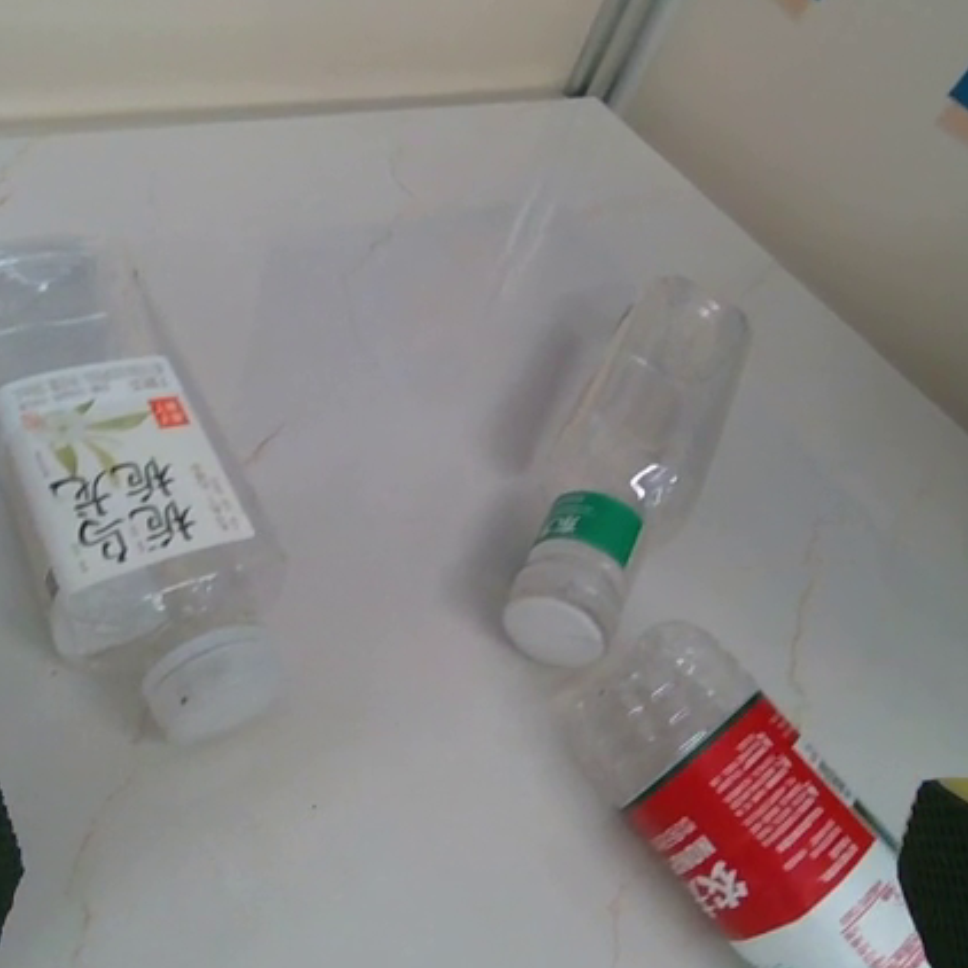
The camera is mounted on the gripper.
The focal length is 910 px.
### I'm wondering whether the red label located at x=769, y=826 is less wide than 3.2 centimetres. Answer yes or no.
No

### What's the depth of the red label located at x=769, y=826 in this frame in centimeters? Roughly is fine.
27 centimetres

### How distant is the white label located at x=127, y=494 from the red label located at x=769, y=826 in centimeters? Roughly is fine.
22 centimetres

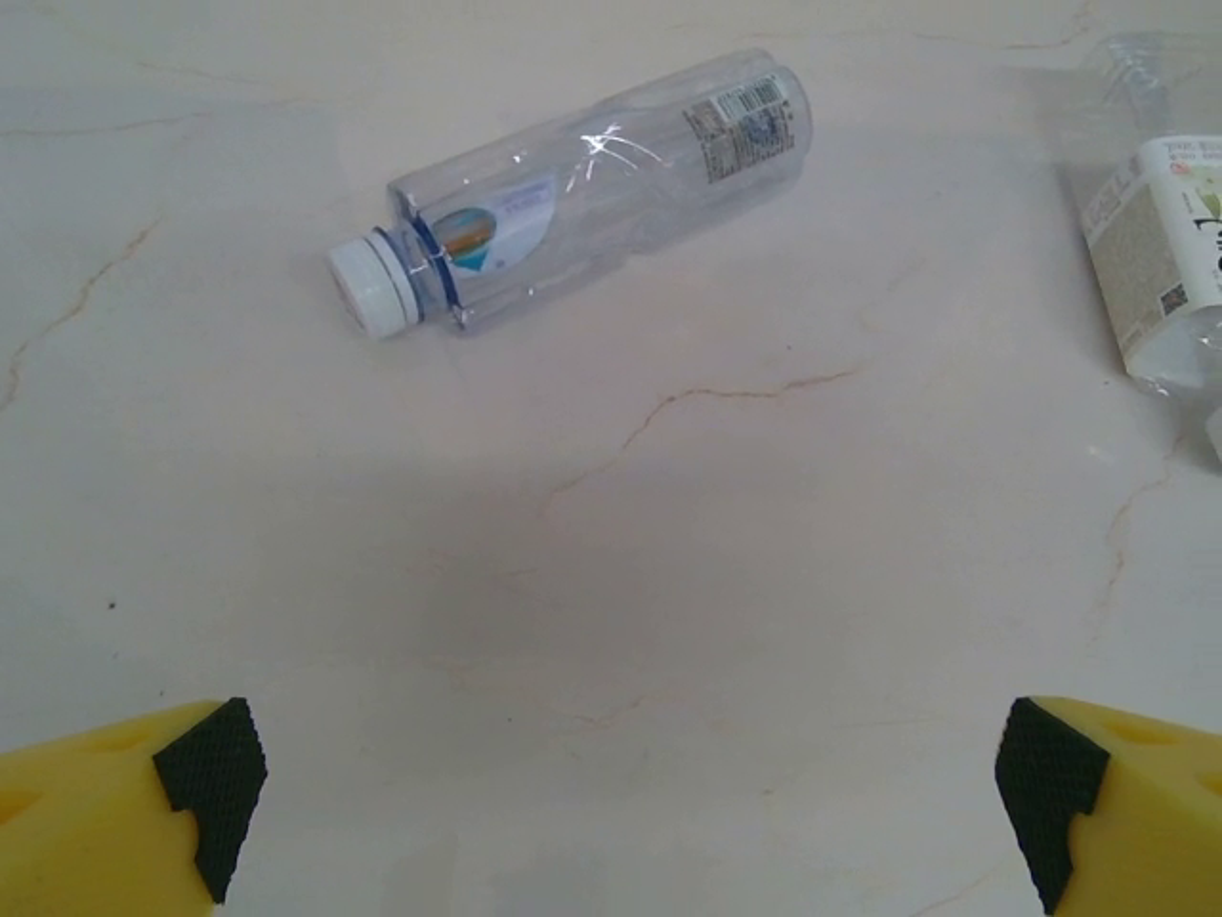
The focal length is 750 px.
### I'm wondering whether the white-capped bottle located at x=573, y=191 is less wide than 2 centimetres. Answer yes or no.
No

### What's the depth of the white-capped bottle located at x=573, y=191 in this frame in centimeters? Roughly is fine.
25 centimetres

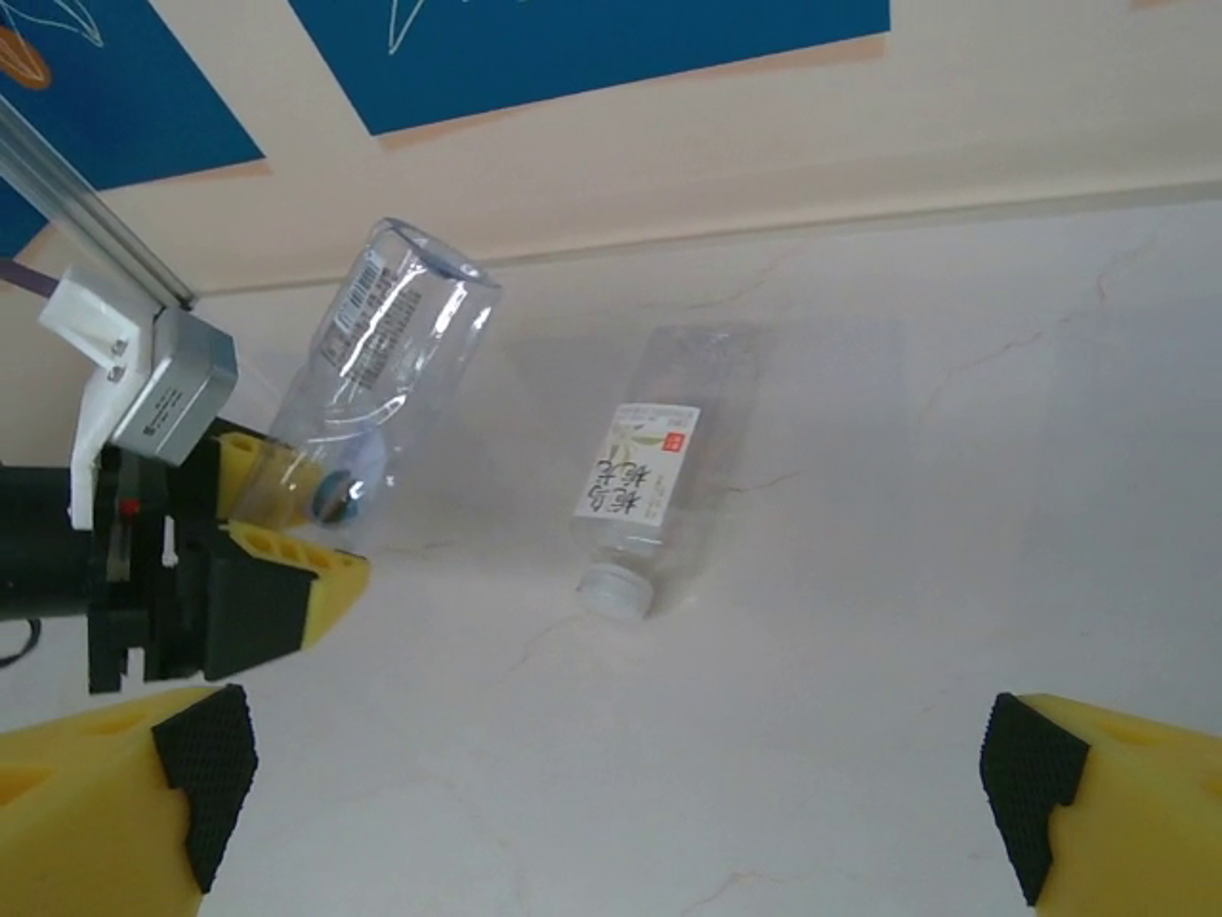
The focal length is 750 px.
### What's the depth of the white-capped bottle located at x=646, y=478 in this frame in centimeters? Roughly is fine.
42 centimetres

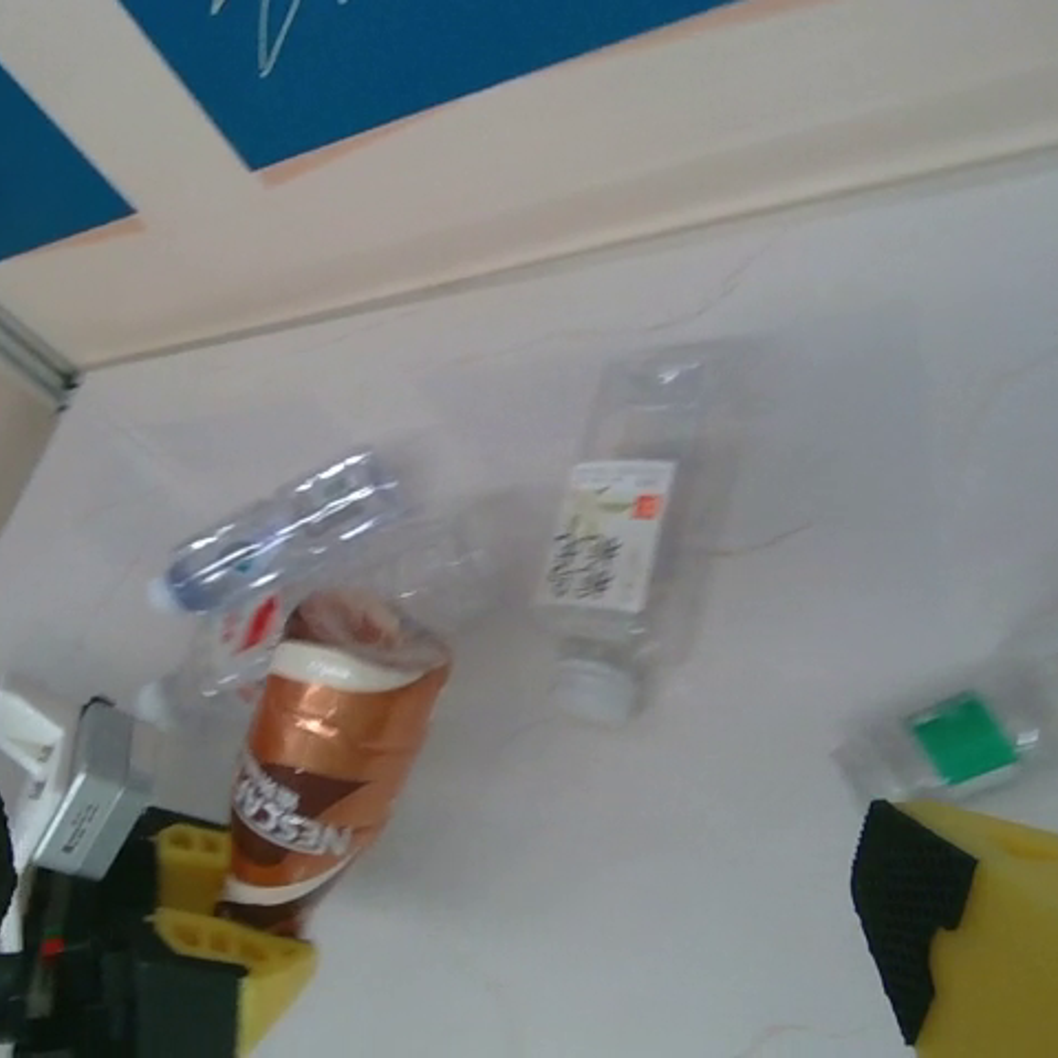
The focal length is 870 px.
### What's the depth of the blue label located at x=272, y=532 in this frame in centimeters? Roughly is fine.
54 centimetres

